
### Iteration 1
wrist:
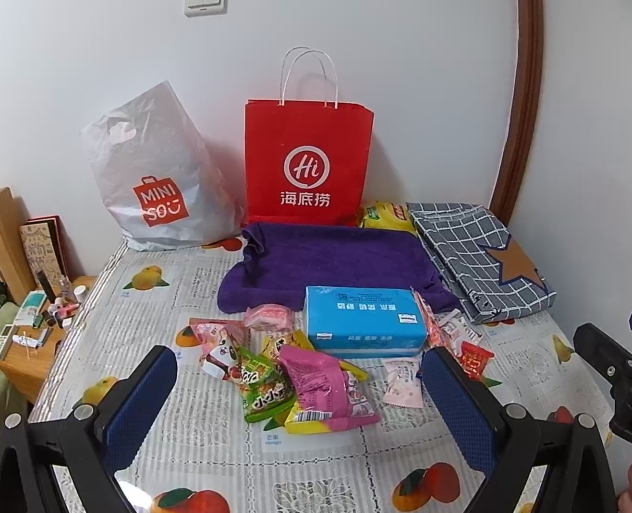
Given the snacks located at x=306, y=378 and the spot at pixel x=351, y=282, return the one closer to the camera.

the snacks located at x=306, y=378

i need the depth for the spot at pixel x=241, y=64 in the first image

50.1 centimeters

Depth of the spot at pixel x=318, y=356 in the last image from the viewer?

31.7 centimeters


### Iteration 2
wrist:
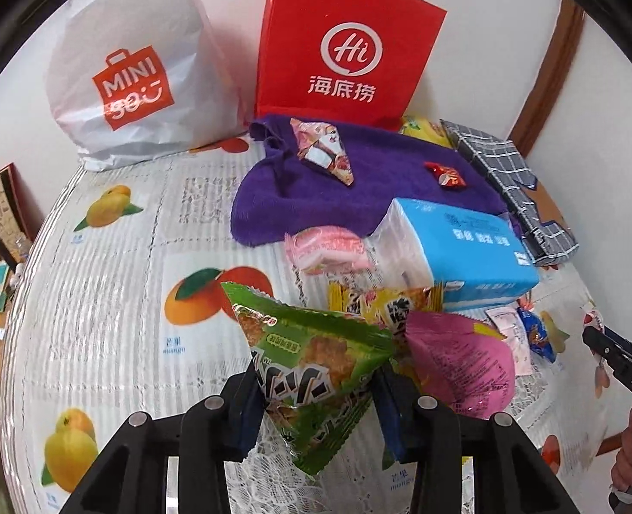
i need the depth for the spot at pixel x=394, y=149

38.8 centimeters

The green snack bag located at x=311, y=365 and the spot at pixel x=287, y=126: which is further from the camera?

the spot at pixel x=287, y=126

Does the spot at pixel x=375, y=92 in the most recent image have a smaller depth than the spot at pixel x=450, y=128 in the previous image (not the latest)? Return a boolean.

true

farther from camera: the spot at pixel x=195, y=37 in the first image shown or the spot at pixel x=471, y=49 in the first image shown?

the spot at pixel x=471, y=49 in the first image shown


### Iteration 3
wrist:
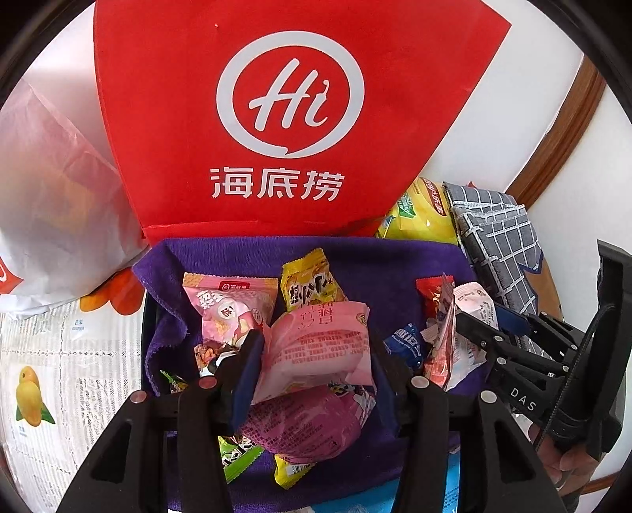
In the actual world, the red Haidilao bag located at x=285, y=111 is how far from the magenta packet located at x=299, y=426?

16.9 centimeters

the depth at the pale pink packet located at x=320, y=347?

9.9 centimeters

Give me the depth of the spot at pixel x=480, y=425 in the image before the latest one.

5.9 centimeters

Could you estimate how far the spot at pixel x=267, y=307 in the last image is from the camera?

17.4 centimeters

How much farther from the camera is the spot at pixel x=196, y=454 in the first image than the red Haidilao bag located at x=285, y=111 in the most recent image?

12.4 centimeters

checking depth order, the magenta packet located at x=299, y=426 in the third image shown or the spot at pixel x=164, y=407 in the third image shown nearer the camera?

the spot at pixel x=164, y=407 in the third image shown

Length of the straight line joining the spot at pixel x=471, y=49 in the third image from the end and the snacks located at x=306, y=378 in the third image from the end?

78.5 centimeters

